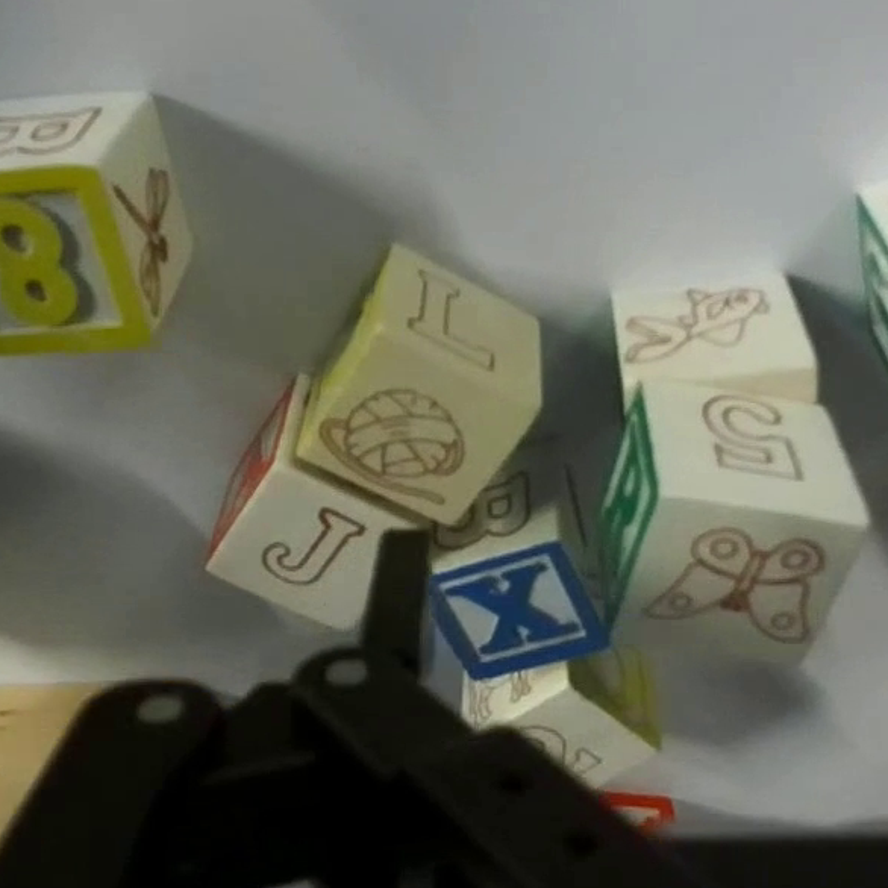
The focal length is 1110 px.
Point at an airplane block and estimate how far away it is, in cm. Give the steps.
Location: (716, 334)
Edges: (619, 360), (807, 334)
Size in pixels = √((807 - 619)² + (360 - 334)²) = 190 px
Real size ≈ 3.0 cm
Depth = focal length × real size / size in pixels = 1110 × 3.0 / 190 = 17.5 cm
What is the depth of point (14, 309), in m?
0.170
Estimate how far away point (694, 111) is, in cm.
18.0
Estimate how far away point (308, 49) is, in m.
0.176
